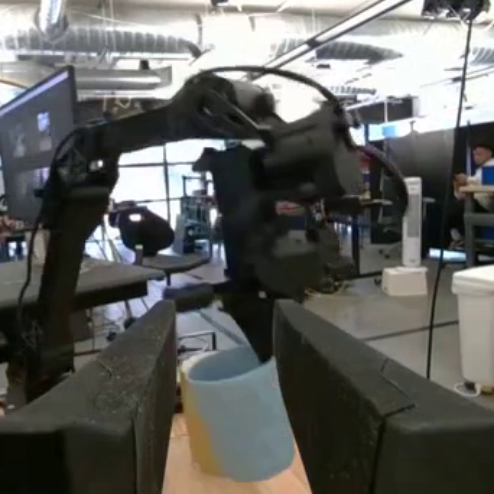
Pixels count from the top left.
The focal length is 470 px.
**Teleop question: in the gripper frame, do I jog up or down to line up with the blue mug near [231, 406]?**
down

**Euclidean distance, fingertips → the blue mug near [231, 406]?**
33.1cm

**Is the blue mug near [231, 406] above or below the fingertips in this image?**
below

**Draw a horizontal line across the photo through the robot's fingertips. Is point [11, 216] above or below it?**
above

